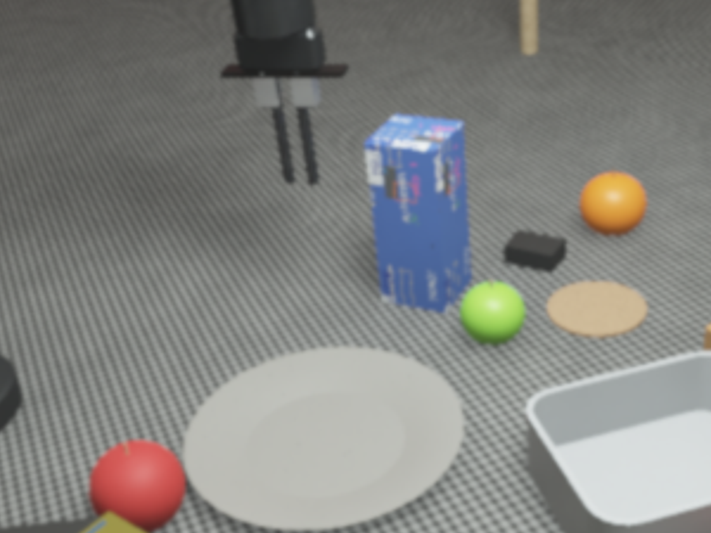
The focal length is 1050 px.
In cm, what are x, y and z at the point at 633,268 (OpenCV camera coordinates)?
(29.7, 0.3, 111.4)

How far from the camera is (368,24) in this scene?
75.32 inches

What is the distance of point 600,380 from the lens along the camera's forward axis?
2.806 ft

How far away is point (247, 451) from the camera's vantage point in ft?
3.007

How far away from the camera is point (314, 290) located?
3.758 feet

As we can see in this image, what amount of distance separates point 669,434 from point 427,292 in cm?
29.8

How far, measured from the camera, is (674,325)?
1.017 metres

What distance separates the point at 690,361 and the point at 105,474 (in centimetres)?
48.7

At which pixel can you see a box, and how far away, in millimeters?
(420,212), 1027 millimeters

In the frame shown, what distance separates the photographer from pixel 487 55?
5.624 ft

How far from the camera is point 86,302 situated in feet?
3.856

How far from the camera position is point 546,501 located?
82.5cm

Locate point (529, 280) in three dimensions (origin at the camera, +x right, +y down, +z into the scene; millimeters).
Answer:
(186, 15, 1115)
